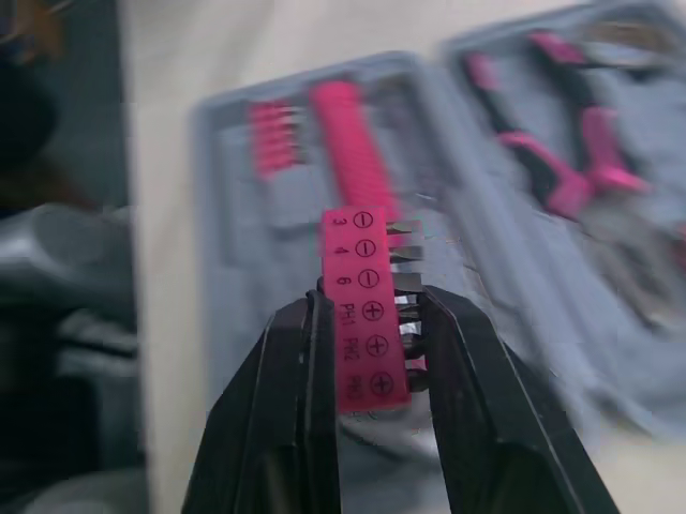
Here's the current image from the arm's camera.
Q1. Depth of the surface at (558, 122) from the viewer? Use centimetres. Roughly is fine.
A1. 20 cm

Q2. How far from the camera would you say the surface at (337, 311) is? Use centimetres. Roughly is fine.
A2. 10 cm

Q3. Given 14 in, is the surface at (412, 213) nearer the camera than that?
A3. Yes

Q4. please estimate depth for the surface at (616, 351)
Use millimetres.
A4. 154 mm

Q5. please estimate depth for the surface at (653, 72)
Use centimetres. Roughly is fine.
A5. 21 cm

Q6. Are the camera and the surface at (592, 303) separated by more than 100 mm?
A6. Yes

